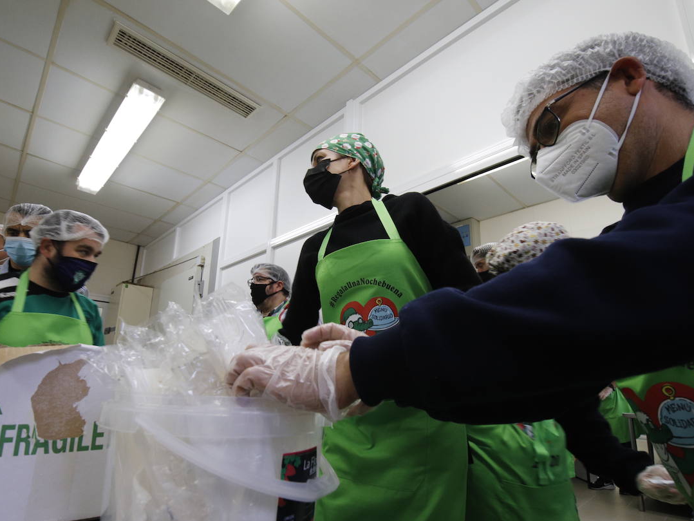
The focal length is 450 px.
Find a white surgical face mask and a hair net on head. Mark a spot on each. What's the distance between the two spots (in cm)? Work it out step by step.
White surgical face mask: at (582, 156), depth ~ 58.7 cm
Hair net on head: at (598, 62), depth ~ 59.4 cm
Difference in the image plane ~ 12.9 cm
Depth difference = 59.4 - 58.7 = 0.7 cm
Total distance = sqrt(difference in the image plane**2 + depth difference**2) = sqrt(12.9**2 + 0.7**2) = 12.9 cm
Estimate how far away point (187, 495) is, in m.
0.361
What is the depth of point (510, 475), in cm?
73.2
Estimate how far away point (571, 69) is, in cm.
60.9
